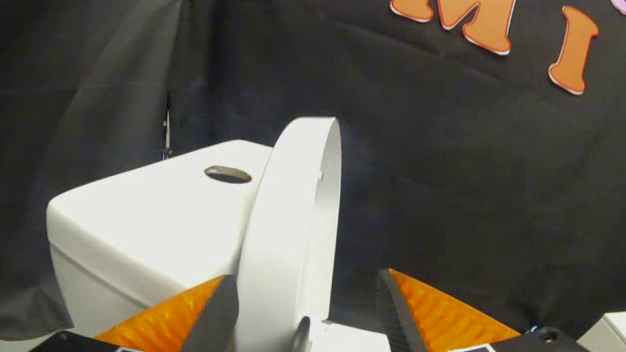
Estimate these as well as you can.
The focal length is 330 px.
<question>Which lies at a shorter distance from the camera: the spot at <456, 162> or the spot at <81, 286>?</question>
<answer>the spot at <81, 286></answer>
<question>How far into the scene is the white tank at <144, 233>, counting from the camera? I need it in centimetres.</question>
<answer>19.3 centimetres</answer>
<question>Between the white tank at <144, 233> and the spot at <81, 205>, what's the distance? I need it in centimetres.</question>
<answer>6.3 centimetres</answer>
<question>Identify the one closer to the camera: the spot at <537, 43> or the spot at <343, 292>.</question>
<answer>the spot at <537, 43></answer>
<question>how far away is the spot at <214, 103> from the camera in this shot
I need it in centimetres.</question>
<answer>102.2 centimetres</answer>
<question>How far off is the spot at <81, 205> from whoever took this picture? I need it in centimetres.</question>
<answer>19.8 centimetres</answer>
